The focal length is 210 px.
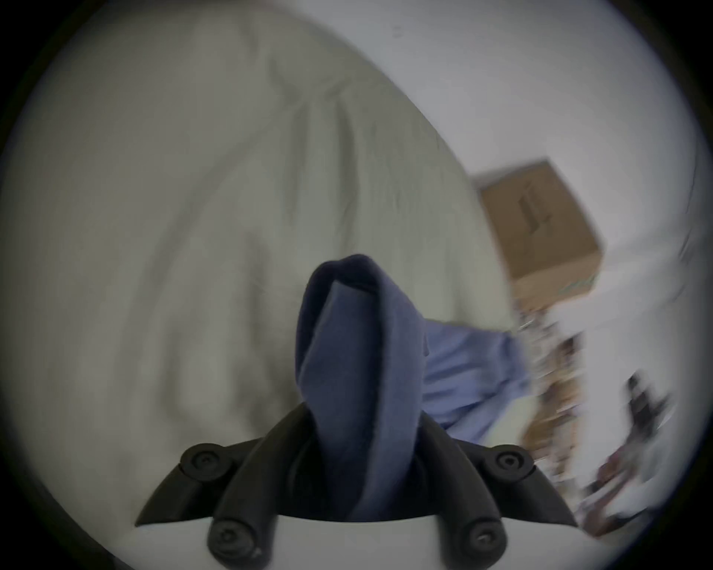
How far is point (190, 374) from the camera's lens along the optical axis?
78 millimetres

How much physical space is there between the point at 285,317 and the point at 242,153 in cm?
12.4

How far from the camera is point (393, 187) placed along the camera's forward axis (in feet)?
0.84

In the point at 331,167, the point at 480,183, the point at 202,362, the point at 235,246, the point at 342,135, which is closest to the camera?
the point at 202,362

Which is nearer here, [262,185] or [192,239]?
[192,239]

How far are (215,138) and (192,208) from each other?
0.06 metres

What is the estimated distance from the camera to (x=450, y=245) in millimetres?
343

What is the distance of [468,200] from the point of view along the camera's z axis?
0.65 metres

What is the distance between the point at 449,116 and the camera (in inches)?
26.03

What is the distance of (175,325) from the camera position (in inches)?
3.13

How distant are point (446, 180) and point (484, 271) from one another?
0.879ft

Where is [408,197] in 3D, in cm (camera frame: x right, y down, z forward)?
(7.5, -12.8, 28.1)

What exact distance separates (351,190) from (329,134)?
8.1 cm

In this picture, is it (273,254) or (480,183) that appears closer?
(273,254)

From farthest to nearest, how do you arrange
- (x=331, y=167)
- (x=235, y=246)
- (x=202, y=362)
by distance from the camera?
(x=331, y=167), (x=235, y=246), (x=202, y=362)

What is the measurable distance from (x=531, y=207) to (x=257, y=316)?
3.855 ft

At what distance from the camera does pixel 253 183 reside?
12.4 centimetres

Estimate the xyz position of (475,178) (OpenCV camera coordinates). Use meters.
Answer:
(0.641, -0.584, 0.931)

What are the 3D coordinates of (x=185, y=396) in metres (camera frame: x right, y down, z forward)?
(-0.086, 0.056, 0.073)

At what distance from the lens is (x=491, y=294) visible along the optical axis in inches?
18.77

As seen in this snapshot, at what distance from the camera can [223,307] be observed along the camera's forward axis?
99mm

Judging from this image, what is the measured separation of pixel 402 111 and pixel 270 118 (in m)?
0.56
